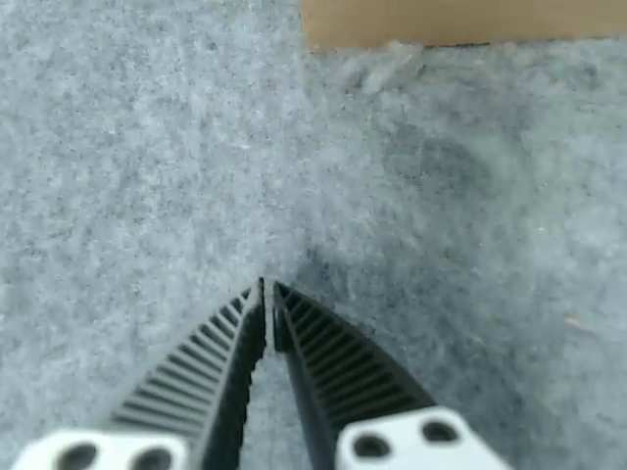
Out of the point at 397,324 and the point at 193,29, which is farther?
the point at 193,29

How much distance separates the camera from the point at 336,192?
16.5 cm

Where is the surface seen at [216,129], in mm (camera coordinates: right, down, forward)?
(-38, -42, 175)

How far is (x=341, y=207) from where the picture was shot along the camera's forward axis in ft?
0.54

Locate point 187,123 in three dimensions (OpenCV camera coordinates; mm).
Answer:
(-50, -45, 177)

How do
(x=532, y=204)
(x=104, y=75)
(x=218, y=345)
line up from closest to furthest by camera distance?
(x=218, y=345) → (x=532, y=204) → (x=104, y=75)

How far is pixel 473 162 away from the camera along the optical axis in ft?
0.54

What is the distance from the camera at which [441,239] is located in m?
0.16

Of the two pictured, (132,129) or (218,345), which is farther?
(132,129)

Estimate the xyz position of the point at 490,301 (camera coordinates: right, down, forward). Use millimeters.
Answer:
(61, 22, 152)

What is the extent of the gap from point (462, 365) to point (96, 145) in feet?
0.53

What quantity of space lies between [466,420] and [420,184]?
0.08m

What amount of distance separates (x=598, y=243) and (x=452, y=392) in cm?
7.4

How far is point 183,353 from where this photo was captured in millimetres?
99

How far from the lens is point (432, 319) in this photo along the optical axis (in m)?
0.15

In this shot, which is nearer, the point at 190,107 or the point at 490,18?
the point at 490,18

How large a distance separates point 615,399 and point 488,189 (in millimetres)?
80

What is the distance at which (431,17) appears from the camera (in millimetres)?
148

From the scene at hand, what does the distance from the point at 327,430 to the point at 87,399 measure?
0.354ft

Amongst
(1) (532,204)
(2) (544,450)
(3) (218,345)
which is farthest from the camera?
(1) (532,204)

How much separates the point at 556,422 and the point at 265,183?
0.13 metres

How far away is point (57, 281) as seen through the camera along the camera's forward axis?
163 millimetres

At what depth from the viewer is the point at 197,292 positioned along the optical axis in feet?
0.52
